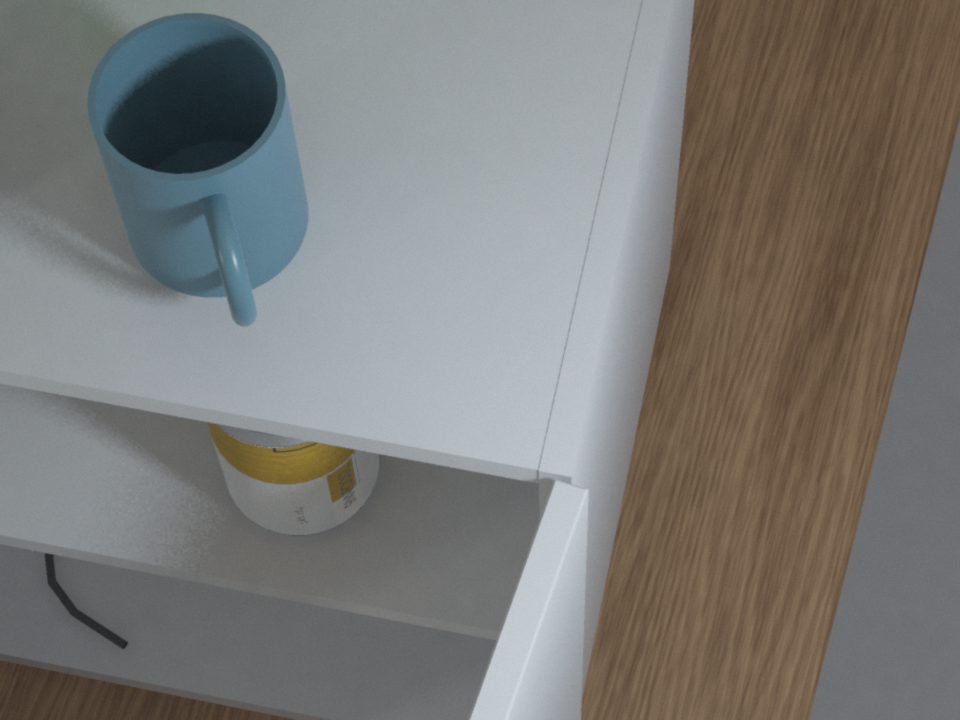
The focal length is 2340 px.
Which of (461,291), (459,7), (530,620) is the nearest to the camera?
(530,620)

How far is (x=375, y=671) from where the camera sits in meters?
1.278

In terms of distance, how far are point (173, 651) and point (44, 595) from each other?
81 mm

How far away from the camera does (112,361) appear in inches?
36.63

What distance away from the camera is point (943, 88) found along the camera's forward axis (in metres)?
1.450

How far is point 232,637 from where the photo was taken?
128.9 cm

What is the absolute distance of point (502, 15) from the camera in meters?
0.999

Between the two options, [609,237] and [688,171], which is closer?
[609,237]

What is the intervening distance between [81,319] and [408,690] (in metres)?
0.405

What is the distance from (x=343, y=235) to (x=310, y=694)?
0.397 meters

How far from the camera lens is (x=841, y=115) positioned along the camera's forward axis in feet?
4.734

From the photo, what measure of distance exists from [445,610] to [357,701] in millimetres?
203

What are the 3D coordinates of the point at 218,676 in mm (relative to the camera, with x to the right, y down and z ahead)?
(-143, 173, 1279)

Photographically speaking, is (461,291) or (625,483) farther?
(625,483)

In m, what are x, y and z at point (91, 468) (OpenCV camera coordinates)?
(-0.187, 0.052, 1.123)

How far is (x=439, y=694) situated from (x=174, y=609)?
15.6 centimetres

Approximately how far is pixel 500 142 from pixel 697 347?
0.429m

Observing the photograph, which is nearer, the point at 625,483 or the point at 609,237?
the point at 609,237

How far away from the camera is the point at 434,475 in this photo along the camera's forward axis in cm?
111.7

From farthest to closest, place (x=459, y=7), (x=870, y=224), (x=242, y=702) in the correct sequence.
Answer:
1. (x=870, y=224)
2. (x=242, y=702)
3. (x=459, y=7)

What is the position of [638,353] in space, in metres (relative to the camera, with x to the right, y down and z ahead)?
(0.083, -0.003, 1.223)

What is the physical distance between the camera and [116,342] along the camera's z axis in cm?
93.4

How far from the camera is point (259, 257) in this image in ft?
3.035
